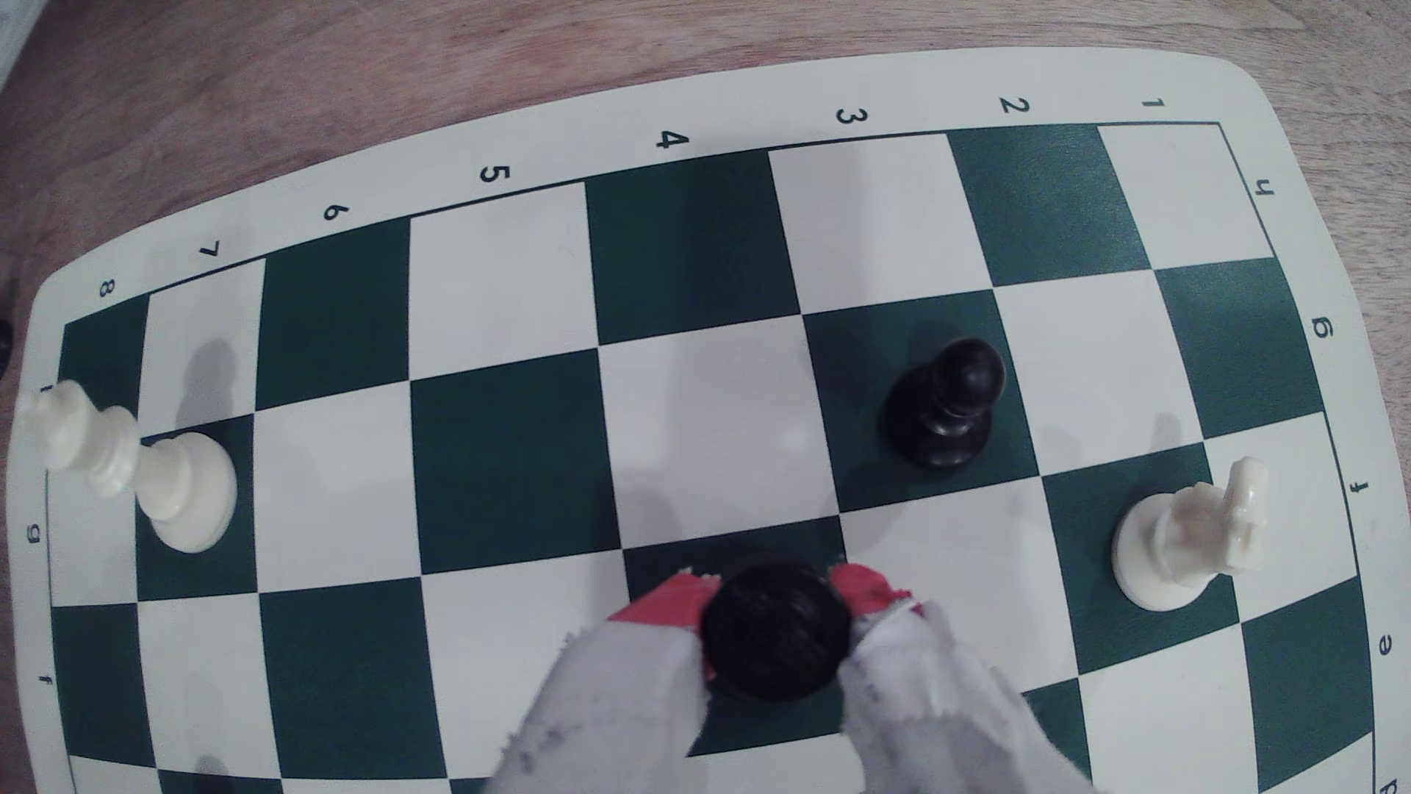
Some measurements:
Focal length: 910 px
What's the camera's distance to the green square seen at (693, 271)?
16.6cm

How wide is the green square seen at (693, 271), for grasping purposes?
3.6cm

